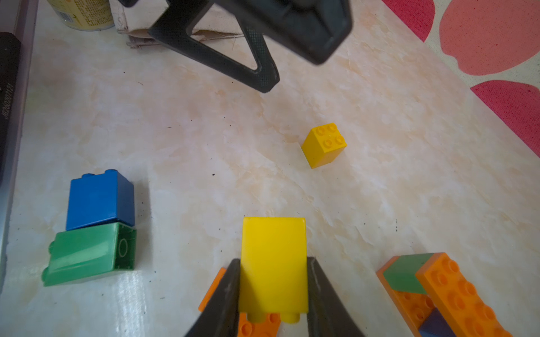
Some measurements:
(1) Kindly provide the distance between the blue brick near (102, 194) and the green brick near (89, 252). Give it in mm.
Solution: The blue brick near (102, 194) and the green brick near (89, 252) sit about 40 mm from each other.
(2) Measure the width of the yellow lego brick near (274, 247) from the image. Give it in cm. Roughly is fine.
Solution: To fit around the yellow lego brick near (274, 247), the fingers should spread 3 cm.
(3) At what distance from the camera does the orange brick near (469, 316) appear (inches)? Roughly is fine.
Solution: The distance between the lens and the orange brick near (469, 316) is 5 in.
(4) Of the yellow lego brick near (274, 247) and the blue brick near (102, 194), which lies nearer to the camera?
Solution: Checking the yellow lego brick near (274, 247) against the blue brick near (102, 194), the one with less depth is the yellow lego brick.
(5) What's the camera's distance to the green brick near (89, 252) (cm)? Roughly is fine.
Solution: From the viewpoint of this photo, the green brick near (89, 252) is 13 cm away.
